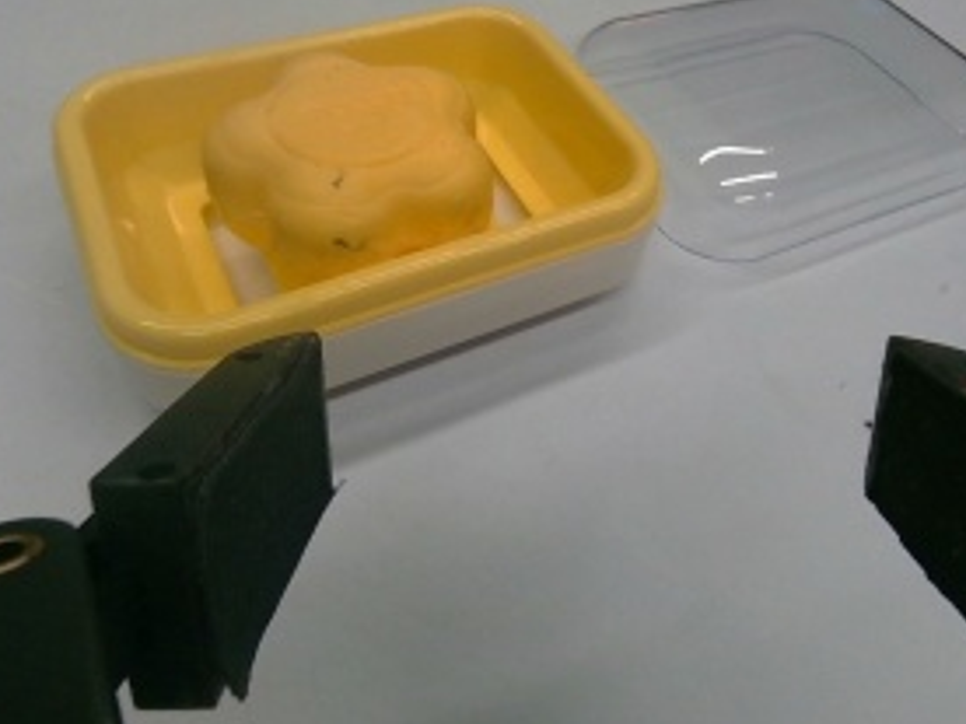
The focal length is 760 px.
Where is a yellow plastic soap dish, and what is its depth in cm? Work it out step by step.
Position in the image: (484, 292)
Edge pixels: (82, 255), (650, 150)
Apparent size = √((650 − 82)² + (255 − 150)²) = 578 px
Real size ≈ 12.7 cm
Distance = focal length × real size / apparent size = 760 × 12.7 / 578 = 16.7 cm
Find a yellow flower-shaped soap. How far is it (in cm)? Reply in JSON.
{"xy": [348, 162], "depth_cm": 15.9}
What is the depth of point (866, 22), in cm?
31.0
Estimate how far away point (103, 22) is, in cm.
25.6
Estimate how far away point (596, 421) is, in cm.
18.1
